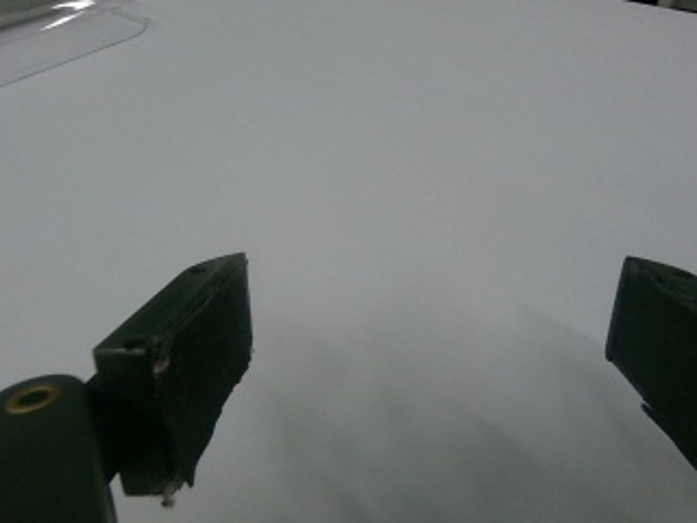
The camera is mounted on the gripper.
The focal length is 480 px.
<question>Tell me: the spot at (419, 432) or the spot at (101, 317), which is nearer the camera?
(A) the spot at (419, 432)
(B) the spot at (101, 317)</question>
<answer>(A) the spot at (419, 432)</answer>
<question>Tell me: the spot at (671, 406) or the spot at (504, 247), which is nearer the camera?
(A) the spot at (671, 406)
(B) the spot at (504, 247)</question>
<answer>(A) the spot at (671, 406)</answer>
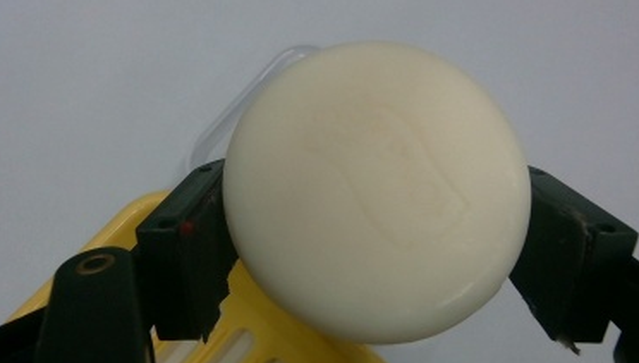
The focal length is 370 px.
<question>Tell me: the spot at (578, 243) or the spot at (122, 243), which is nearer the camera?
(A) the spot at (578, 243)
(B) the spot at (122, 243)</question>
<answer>(A) the spot at (578, 243)</answer>
